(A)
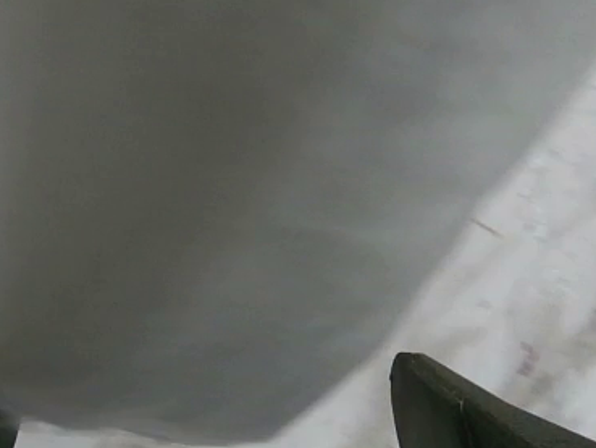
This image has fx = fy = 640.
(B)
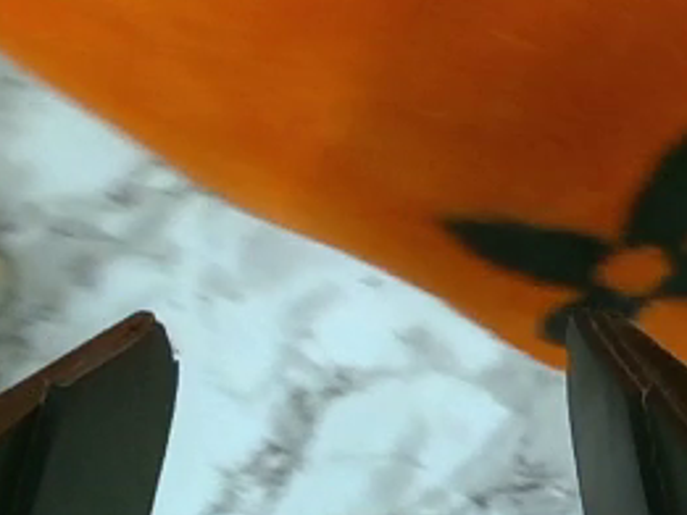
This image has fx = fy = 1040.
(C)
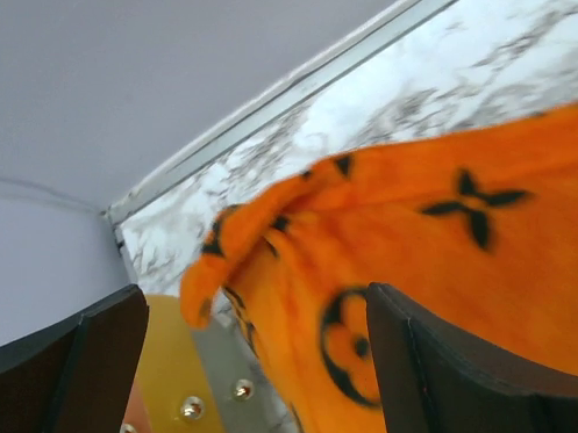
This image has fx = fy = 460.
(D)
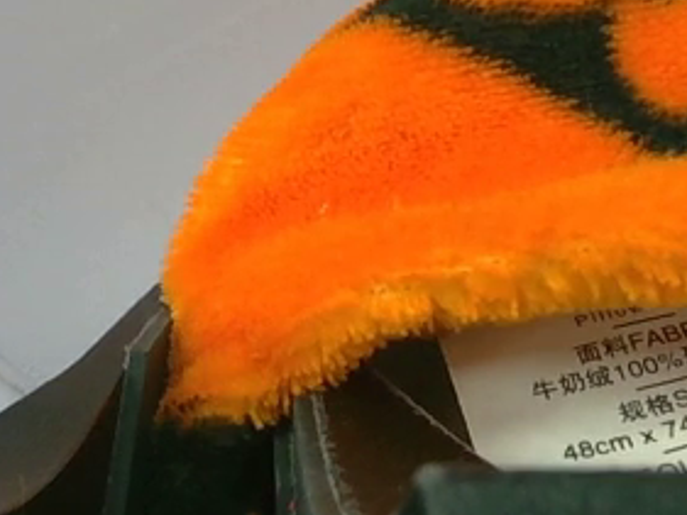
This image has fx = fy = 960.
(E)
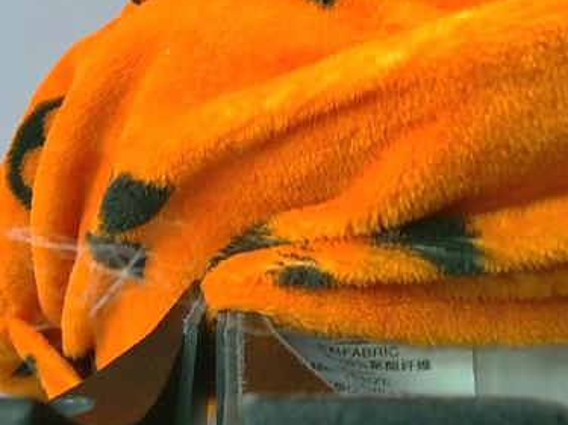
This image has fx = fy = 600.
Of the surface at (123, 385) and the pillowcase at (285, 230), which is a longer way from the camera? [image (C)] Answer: pillowcase at (285, 230)
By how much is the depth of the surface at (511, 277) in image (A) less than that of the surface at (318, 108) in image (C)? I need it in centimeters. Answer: 26.9
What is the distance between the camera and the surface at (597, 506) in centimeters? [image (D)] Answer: 3.4
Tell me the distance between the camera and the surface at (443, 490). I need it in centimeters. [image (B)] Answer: 37.5
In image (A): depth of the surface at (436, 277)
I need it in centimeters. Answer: 24.9
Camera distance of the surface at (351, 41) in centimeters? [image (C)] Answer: 51.8
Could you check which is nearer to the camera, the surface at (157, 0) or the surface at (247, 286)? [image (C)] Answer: surface at (247, 286)
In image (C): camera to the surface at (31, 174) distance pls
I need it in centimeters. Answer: 53.6
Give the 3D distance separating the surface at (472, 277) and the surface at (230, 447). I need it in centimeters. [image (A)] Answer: 11.6
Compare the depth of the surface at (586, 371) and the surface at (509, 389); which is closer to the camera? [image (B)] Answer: surface at (586, 371)
